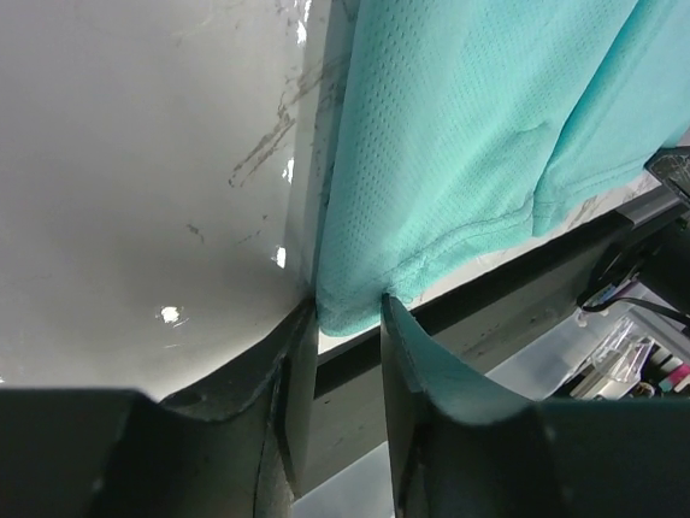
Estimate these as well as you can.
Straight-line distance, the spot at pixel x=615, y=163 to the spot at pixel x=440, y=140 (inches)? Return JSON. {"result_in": 5.8}
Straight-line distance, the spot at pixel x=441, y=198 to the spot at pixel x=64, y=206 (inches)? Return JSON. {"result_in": 3.9}
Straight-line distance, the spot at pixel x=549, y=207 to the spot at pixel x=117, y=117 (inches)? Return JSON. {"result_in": 6.7}
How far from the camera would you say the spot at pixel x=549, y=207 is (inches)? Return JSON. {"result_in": 7.6}
